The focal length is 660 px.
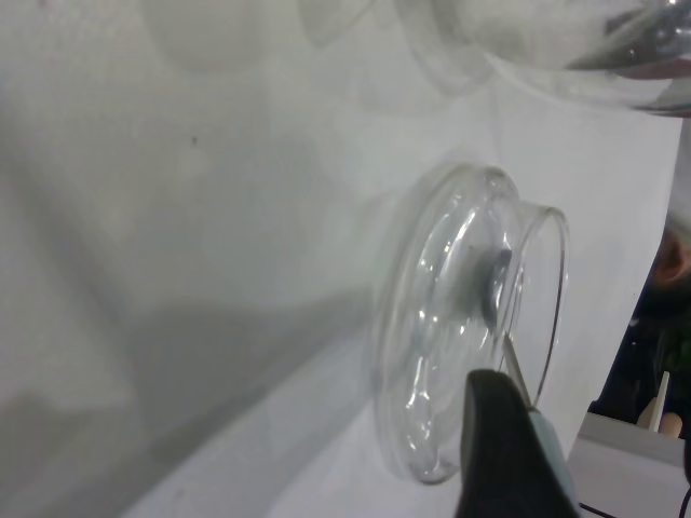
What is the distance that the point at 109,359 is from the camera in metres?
0.086

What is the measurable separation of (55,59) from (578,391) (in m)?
0.431

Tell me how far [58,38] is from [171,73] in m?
0.017

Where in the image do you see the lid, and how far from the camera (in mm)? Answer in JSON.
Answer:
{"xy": [432, 324], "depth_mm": 183}

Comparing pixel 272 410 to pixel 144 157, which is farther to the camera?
pixel 272 410

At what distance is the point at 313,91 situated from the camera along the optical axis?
0.114 m

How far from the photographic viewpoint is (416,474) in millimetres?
195

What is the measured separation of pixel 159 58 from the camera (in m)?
0.084

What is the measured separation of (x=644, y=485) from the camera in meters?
1.797

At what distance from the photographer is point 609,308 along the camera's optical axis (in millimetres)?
512

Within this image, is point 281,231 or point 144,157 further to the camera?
point 281,231

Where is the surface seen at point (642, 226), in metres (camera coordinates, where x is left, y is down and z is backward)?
(-0.266, -0.038, -0.613)

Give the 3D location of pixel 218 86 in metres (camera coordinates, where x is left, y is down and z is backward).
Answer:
(0.019, -0.025, -0.094)

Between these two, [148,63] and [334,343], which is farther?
[334,343]

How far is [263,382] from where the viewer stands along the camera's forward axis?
0.385ft

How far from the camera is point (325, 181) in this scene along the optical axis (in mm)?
123

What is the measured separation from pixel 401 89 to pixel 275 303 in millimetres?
57

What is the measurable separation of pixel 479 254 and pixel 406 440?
62 millimetres

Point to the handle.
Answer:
(545, 449)
